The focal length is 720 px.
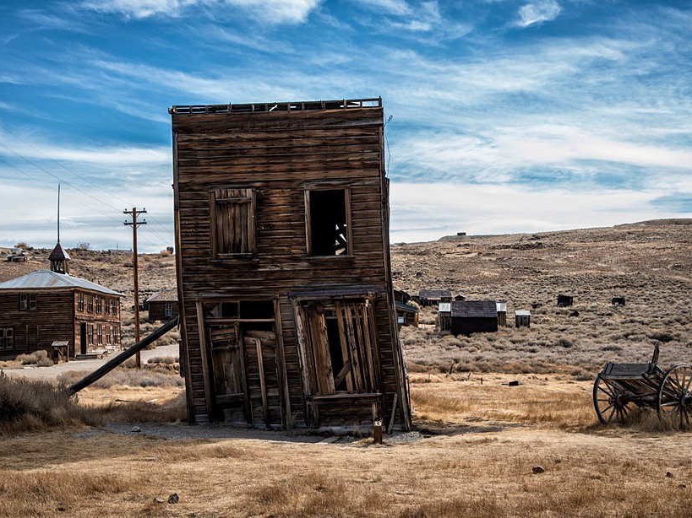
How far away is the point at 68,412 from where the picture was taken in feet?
49.2

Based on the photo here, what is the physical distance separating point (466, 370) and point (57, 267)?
32243 mm

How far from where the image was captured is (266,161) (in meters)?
16.0

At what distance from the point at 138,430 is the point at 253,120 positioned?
7.05 m

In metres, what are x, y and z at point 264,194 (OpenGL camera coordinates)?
(-1.80, 1.43, -15.96)

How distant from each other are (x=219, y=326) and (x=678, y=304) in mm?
48591

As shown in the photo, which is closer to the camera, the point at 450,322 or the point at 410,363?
the point at 410,363

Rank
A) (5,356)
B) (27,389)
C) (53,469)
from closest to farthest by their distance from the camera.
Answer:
(53,469), (27,389), (5,356)

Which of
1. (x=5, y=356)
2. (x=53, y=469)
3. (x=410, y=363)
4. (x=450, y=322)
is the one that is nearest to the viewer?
(x=53, y=469)

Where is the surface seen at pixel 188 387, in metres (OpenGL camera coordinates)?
(-3.55, -2.91, -16.26)

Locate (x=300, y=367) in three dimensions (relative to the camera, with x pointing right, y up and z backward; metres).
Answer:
(-0.98, -2.33, -15.50)

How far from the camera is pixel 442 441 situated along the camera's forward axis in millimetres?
13341

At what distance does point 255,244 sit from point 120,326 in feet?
123

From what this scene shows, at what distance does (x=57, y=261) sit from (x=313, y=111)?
40076mm

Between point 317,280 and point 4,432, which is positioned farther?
point 317,280

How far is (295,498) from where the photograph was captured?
26.1 ft

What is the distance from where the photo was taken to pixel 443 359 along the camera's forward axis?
35212 millimetres

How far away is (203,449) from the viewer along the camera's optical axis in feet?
38.2

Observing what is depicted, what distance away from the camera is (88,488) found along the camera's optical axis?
8365mm

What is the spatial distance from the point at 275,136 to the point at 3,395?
7664 mm

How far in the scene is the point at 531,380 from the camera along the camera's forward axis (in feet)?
90.2

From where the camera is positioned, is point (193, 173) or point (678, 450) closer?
point (678, 450)

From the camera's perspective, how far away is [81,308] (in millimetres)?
42172
